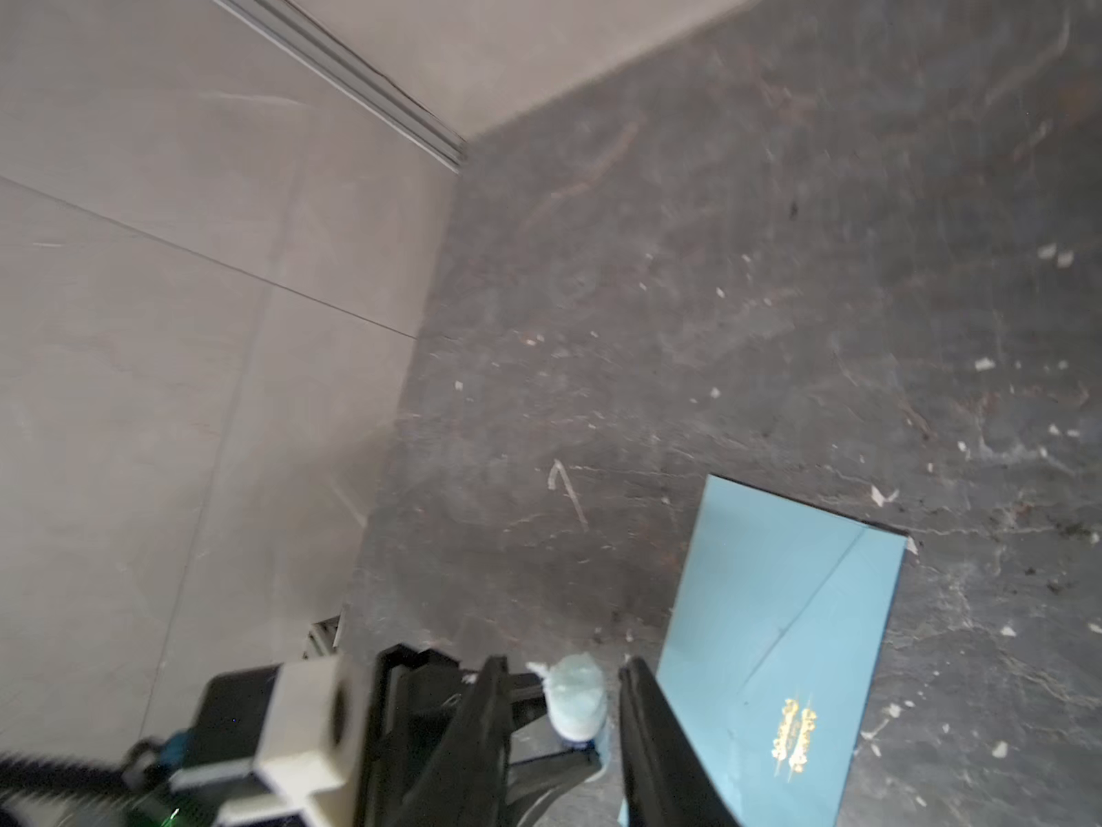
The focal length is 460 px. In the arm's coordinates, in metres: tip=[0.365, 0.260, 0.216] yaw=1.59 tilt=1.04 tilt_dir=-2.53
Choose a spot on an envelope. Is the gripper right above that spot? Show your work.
Envelope: pixel (790, 575)
Going straight down, the gripper lands at: (841, 617)
Gap right in the picture ≈ -0.023 m
Gap up in the picture ≈ 0.019 m
Picture right, in the arm's axes = (cos(yaw), sin(yaw)) = (cos(1.59), sin(1.59)) = (-0.019, 1.000)
Picture up, in the arm's axes = (-sin(yaw), cos(yaw)) = (-1.000, -0.019)
Move = gap right × picture right + gap up × picture up = -0.023 × (-0.019, 1.000) + 0.019 × (-1.000, -0.019) = (-0.019, -0.023) m
Target = tip + move = (0.365, 0.260) + (-0.019, -0.023) = (0.346, 0.237) m
Length of the move = √((-0.019)² + (-0.023)²) = 0.030 m
Lined up (within 0.02 m)? 0.030 ≥ 0.02, so no
